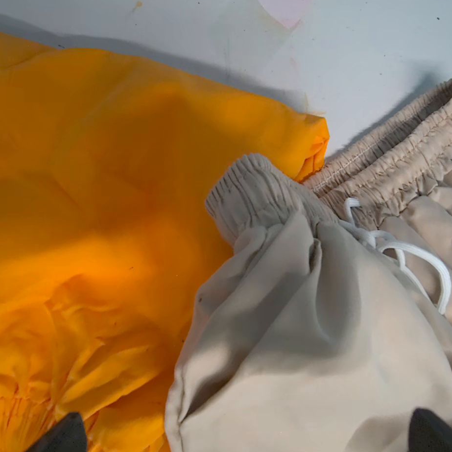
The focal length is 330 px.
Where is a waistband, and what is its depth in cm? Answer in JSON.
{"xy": [393, 166], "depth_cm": 26.1}
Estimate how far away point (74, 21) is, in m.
0.240
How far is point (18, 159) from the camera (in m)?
0.184
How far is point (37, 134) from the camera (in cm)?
19.1
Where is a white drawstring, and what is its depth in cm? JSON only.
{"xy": [396, 243], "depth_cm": 21.7}
